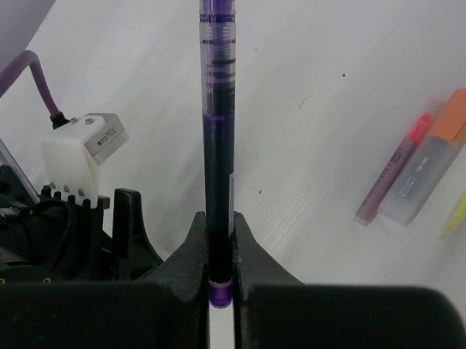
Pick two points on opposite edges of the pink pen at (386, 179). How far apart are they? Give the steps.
True size ≈ 10.6 cm
Opposite edges: (360, 222), (428, 113)
Size in the image = √((428 − 360)² + (222 − 113)²) = 128 px
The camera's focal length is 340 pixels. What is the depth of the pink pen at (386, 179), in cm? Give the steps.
Depth = focal length × true size / size in the image = 340 × 10.6 / 128 = 28.2 cm
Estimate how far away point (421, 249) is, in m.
0.258
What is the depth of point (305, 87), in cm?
33.5
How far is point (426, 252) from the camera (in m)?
0.255
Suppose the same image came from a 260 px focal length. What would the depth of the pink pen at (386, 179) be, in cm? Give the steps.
Depth = focal length × true size / size in the image = 260 × 10.6 / 128 = 21.5 cm
